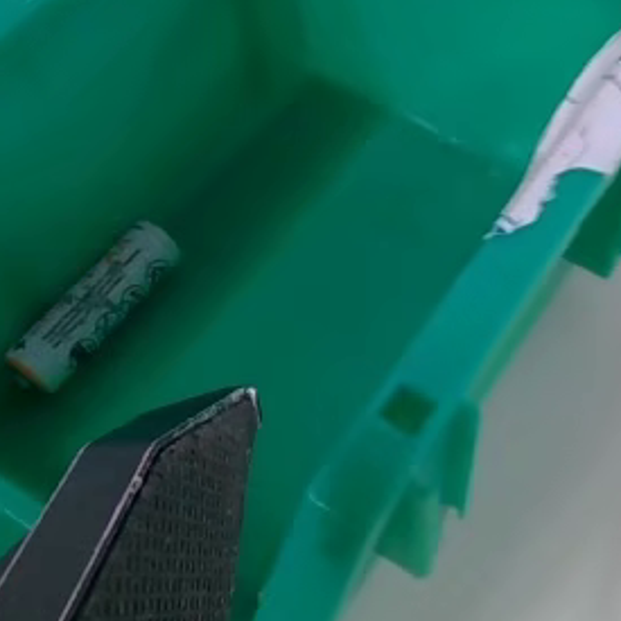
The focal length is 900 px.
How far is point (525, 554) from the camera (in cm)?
20.3
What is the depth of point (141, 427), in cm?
8.1
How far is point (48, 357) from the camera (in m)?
0.211
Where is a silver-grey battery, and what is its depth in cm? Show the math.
Location: (118, 283)
Edge pixels: (20, 382), (167, 235)
Span in the image = √((167 - 20)² + (382 - 235)²) = 208 px
True span ≈ 5.1 cm
Depth = focal length · true span / span in the image = 900 · 5.1 / 208 = 22.1 cm
